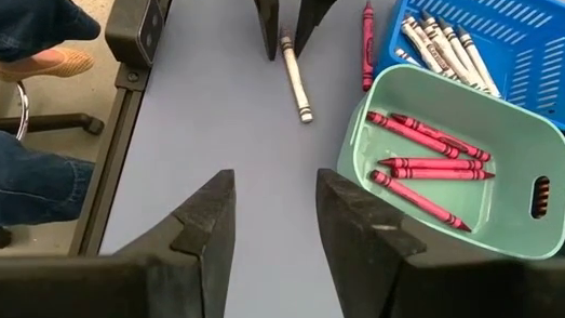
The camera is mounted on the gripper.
How far ahead of the fingertips, along the gripper's axis, is the pink crayon near [380, 179] in cm? Approximately 15.5 centimeters.
fingertips to the green tray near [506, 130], forward component along the tool axis only in cm? The green tray is 16.4 centimeters ahead.
How far must the arm move sideways so the gripper is aligned with the pink crayon near [380, 179] in cm? Close to 9.7 centimeters to the right.
